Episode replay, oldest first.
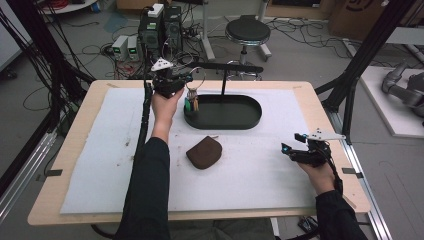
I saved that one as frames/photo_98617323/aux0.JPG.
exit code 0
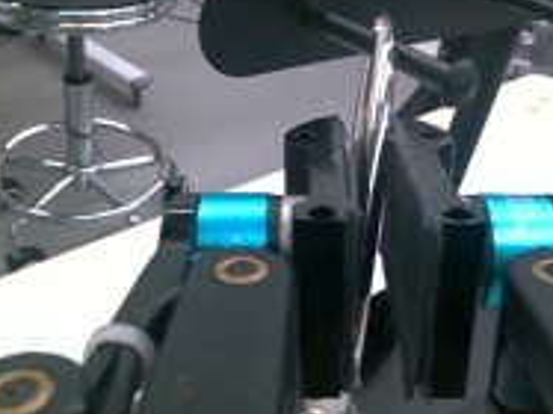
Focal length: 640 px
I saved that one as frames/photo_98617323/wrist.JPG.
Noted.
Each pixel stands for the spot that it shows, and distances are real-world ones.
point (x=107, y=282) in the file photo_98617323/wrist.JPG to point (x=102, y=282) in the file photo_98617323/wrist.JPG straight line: 0.1 in
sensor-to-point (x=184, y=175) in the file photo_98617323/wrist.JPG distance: 57.7 in
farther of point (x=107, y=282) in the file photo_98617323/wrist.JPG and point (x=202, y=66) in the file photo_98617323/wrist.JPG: Point (x=202, y=66) in the file photo_98617323/wrist.JPG
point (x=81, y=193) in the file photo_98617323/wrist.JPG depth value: 51.6 in
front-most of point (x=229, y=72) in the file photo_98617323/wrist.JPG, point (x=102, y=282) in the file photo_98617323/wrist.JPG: Point (x=229, y=72) in the file photo_98617323/wrist.JPG
